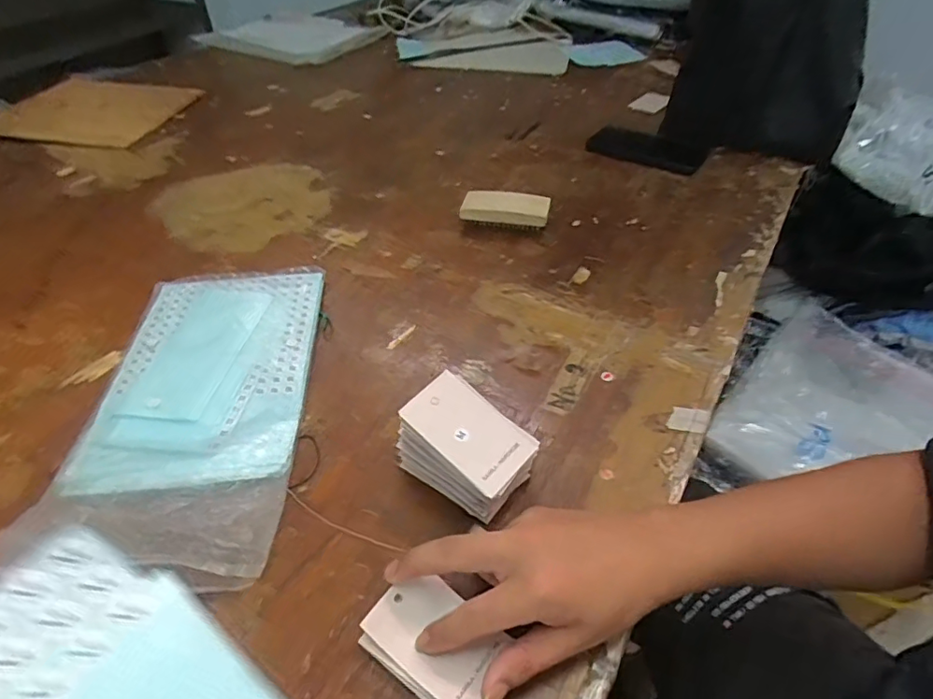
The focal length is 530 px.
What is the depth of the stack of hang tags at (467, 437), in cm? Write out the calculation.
Edges: (407, 402), (515, 490)
Physical span across the line of sight ≈ 9.6 cm
Apparent span = √((515 - 407)² + (490 - 402)²) = 139 px
Distance from the camera = focal length × physical span / apparent span = 530 × 9.6 / 139 = 36.6 cm
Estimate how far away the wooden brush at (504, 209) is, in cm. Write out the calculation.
Edges: (461, 204), (548, 213)
Physical span across the line of sight ≈ 10.1 cm
Apparent span = √((548 - 461)² + (213 - 204)²) = 87 px
Distance from the camera = focal length × physical span / apparent span = 530 × 10.1 / 87 = 61.5 cm
